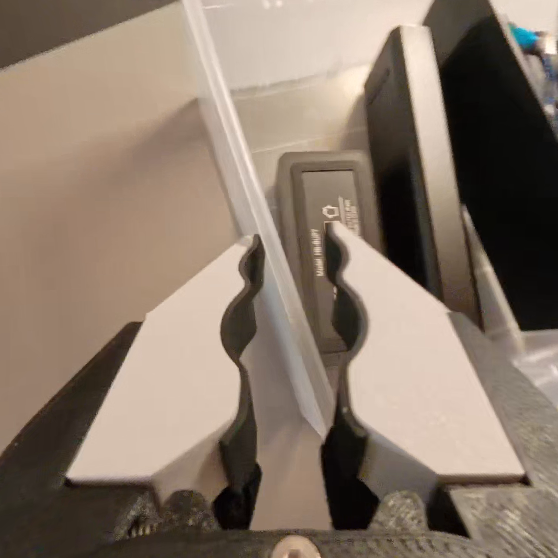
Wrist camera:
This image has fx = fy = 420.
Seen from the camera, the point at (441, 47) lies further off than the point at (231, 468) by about 15.1 cm.
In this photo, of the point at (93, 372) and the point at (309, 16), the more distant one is the point at (309, 16).
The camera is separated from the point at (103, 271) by 21.3 cm.
